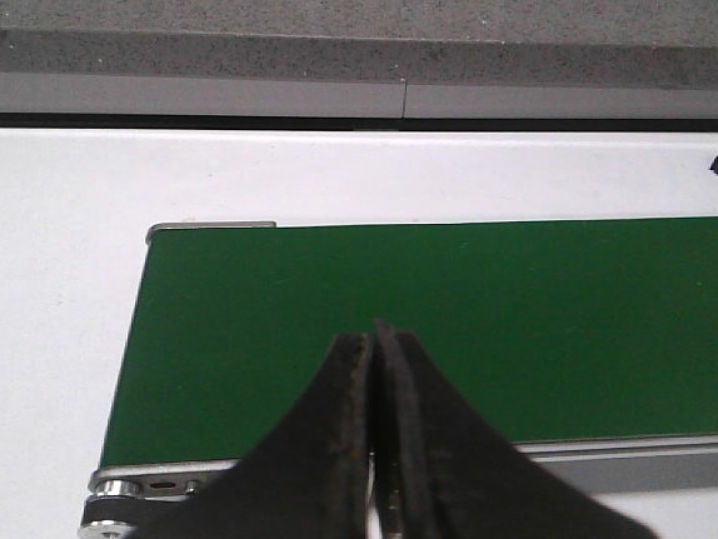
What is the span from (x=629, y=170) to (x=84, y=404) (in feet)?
1.554

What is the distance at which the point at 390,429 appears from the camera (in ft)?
0.325

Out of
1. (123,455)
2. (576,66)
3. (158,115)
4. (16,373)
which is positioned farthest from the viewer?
(158,115)

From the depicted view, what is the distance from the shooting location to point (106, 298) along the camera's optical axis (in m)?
0.435

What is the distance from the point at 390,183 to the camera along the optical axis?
1.727 feet

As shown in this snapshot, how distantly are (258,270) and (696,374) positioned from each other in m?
0.250

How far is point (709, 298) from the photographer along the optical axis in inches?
14.39

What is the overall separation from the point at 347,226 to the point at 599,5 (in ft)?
1.132

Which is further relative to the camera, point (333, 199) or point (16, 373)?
point (333, 199)

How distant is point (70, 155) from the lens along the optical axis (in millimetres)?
531

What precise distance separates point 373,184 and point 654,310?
250mm

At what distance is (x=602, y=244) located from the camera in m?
0.392

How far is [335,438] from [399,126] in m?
0.525

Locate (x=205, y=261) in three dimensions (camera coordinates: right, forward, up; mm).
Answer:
(-92, 372, 5)

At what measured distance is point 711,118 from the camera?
1.921 feet

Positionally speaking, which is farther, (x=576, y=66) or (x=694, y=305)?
(x=576, y=66)

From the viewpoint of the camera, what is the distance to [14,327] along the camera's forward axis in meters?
0.417

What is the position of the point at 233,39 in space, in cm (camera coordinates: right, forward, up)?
(-10.2, 49.1, 18.7)

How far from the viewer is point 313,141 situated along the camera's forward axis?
55.8 cm

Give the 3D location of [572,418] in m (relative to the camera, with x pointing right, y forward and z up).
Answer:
(0.108, 0.314, -0.075)

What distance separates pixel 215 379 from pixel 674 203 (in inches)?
16.26

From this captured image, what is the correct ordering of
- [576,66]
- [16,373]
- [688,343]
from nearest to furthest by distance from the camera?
[688,343] → [16,373] → [576,66]

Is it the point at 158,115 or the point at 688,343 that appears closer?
the point at 688,343
